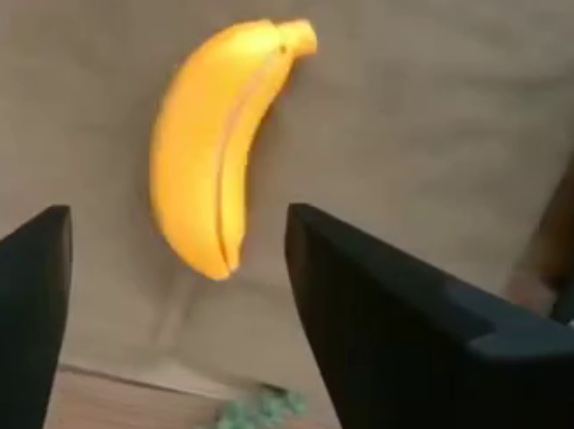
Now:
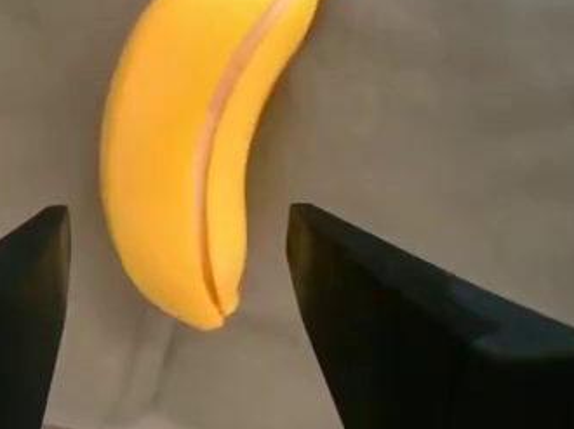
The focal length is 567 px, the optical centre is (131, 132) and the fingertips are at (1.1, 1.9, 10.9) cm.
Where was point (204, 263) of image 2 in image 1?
[218, 232]
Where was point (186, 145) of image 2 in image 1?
[207, 153]
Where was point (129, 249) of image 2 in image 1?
[166, 222]
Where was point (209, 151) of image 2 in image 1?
[222, 158]
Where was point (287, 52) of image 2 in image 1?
[273, 93]
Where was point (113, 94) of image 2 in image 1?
[158, 122]
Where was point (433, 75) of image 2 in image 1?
[368, 112]
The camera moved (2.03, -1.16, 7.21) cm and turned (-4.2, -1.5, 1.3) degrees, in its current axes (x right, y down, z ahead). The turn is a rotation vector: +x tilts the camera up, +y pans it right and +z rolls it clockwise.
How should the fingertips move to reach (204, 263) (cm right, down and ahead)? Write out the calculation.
Same point in image 1: (218, 232)
Lens distortion: small
Corrected for the turn = (218, 232) rotated by (4.2, 1.5, -1.3) degrees = (234, 188)
Disparity in y = 188 - 263 = -75 px
Pixels from centre = 188 - 132 = 56 px
Depth = (focal length × move down - pixels from centre × move ahead) / disparity = (567 × (-1.16) - 56 × 7.21) / (-75) = (-657.72 - 403.76) / (-75) = -1061.48 / (-75) = 14.2 cm
Right of the camera = (x - centre x) × depth / focal length = (204 - 131) × 14.2 / 567 = 1.8 cm
Down from the camera = (y - centre y) × depth / focal length = (263 - 132) × 14.2 / 567 = 3.3 cm
Offset = (right, down, depth) - fingertips = (1.8, 3.3, 14.2) - (1.1, 1.9, 10.9) = (0.7, 1.4, 3.3) cm
Is that point where the fingertips would close? no
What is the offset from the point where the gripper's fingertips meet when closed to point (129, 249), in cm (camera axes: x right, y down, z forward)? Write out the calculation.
Same point in image 1: (166, 222)
Lens distortion: small
Corrected for the turn = (166, 222) rotated by (4.2, 1.5, -1.3) degrees = (182, 179)
Disparity in y = 179 - 249 = -70 px
Pixels from centre = 179 - 132 = 47 px
Depth = (focal length × move down - pixels from centre × move ahead) / disparity = (567 × (-1.16) - 47 × 7.21) / (-70) = (-657.72 - 338.87) / (-70) = -996.59 / (-70) = 14.2 cm
Right of the camera = (x - centre x) × depth / focal length = (129 - 131) × 14.2 / 567 = -0.1 cm
Down from the camera = (y - centre y) × depth / focal length = (249 - 132) × 14.2 / 567 = 2.9 cm
Offset = (right, down, depth) - fingertips = (-0.1, 2.9, 14.2) - (1.1, 1.9, 10.9) = (-1.2, 1.0, 3.3) cm
Is that point where the fingertips would close? no
